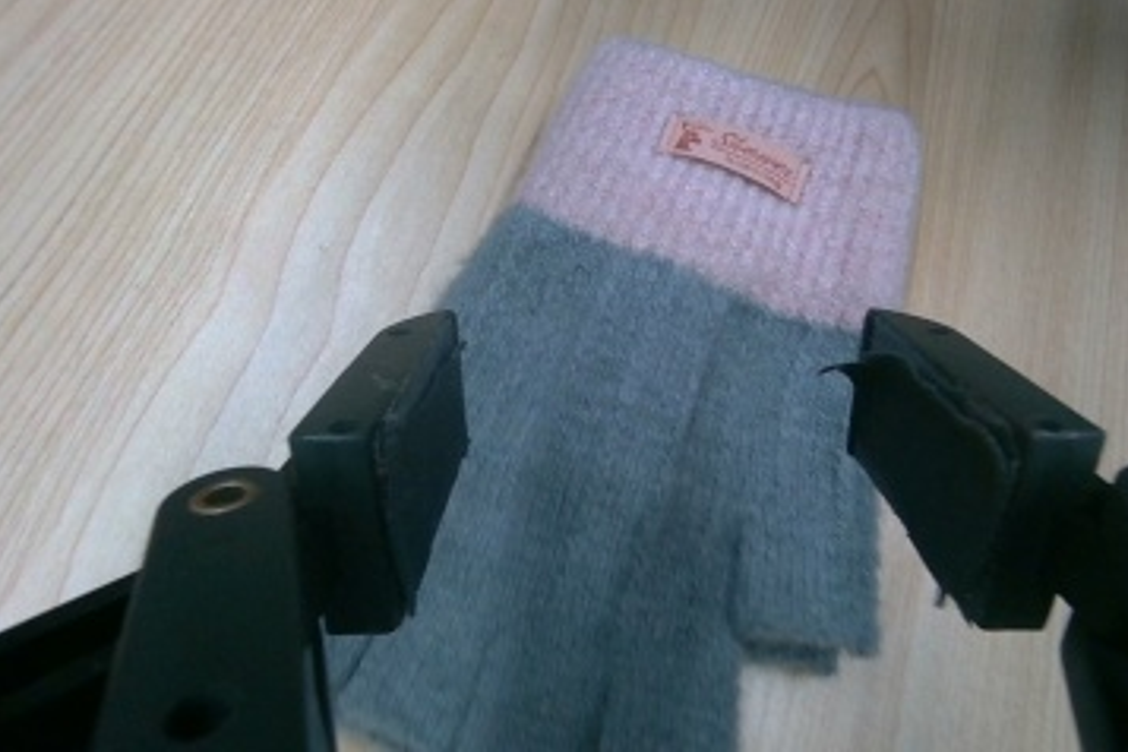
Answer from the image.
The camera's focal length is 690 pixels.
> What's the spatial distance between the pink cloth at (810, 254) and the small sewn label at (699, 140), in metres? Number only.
0.033
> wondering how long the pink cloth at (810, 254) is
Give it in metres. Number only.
0.081
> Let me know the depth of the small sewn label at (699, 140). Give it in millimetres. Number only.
144
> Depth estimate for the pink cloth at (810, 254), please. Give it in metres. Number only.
0.143
